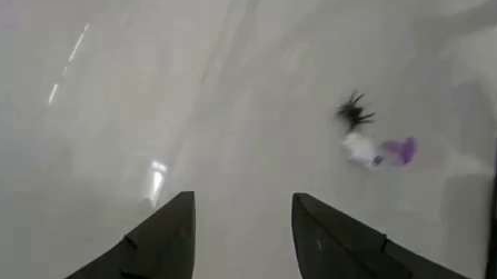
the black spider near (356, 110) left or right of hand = Right
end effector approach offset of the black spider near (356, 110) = 18 centimeters
